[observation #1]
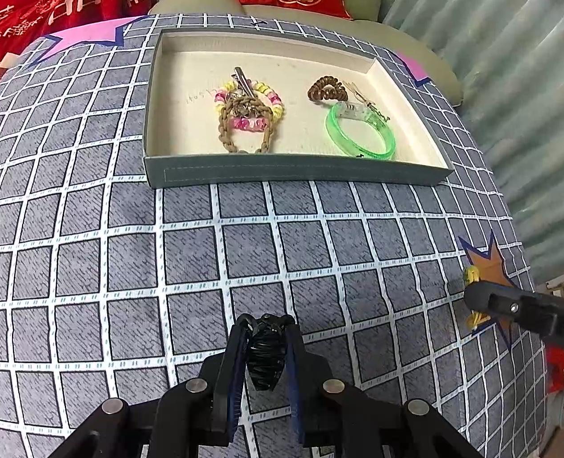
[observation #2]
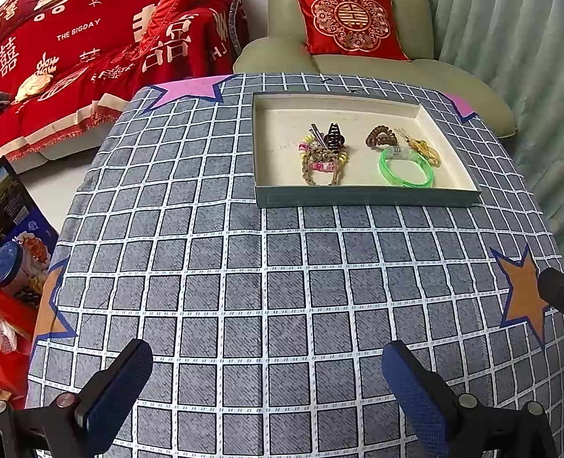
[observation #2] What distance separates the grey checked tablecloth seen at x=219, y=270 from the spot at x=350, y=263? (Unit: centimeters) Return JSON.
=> {"value_cm": 12.8}
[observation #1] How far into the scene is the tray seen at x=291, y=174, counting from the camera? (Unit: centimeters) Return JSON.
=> {"value_cm": 20.6}
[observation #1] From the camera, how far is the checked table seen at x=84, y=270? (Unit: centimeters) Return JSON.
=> {"value_cm": 14.2}
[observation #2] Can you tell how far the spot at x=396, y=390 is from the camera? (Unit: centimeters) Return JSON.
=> {"value_cm": 8.4}
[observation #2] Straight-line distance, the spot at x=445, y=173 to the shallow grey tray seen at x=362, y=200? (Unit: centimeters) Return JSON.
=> {"value_cm": 16.8}
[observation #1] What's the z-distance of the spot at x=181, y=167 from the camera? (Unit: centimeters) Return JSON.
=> {"value_cm": 16.7}
